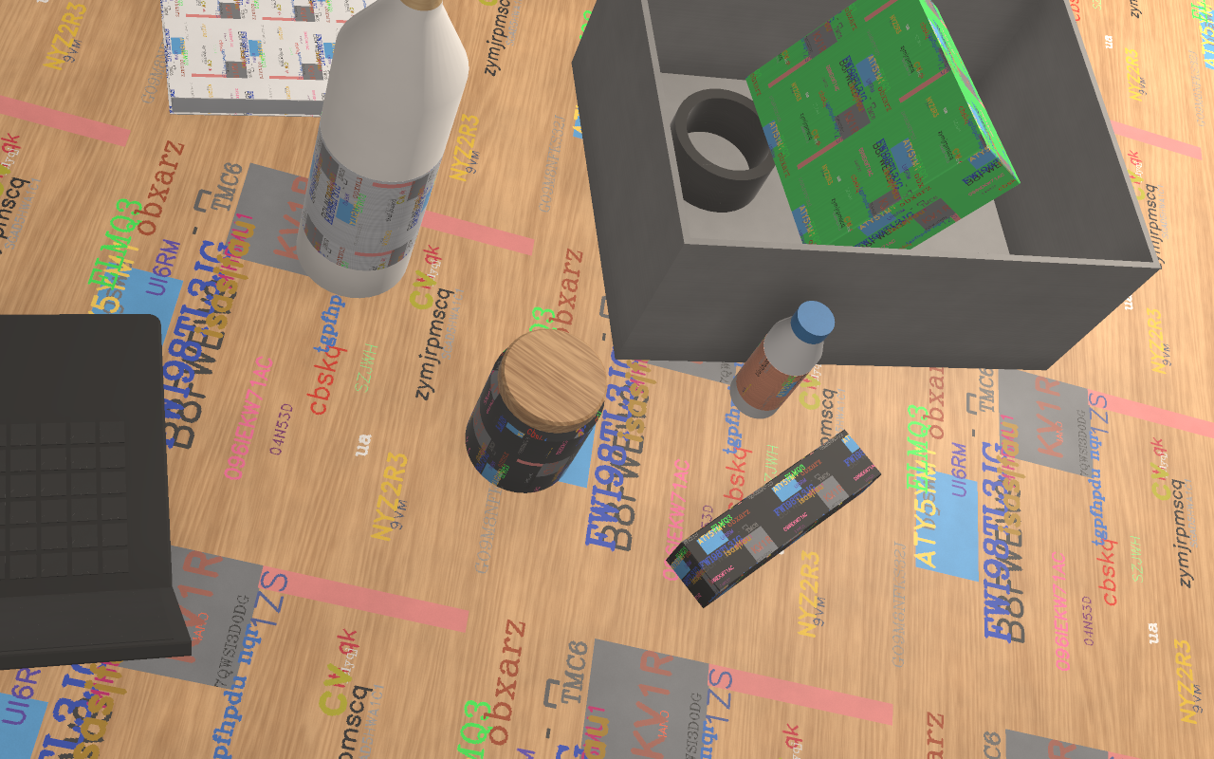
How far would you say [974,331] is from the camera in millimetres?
1227

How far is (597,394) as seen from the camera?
103.4 cm

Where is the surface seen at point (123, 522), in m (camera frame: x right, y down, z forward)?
(-0.325, 0.096, 1.002)

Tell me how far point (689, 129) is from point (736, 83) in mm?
84

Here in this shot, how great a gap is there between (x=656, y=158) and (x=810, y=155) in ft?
0.533

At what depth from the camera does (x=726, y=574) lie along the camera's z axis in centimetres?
108.4

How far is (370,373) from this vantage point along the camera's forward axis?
3.678 ft

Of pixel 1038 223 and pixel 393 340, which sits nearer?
pixel 393 340

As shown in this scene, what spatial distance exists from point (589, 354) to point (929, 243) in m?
0.433

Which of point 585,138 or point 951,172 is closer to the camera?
point 951,172

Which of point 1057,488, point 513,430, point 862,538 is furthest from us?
point 1057,488

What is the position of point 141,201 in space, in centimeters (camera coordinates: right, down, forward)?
(-35.4, -13.5, 113.4)

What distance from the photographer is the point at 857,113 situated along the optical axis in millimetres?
1189

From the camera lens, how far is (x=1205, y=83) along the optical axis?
1560 millimetres

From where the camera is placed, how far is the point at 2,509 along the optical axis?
982 millimetres

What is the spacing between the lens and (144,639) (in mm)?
809

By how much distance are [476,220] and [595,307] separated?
0.120 metres
